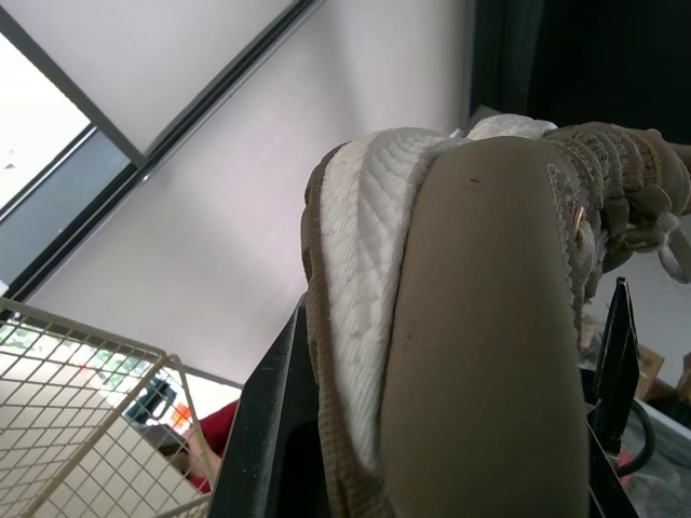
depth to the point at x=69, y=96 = 33 in
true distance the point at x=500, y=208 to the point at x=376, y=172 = 1 in
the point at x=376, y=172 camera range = 3 in
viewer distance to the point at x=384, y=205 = 3 in
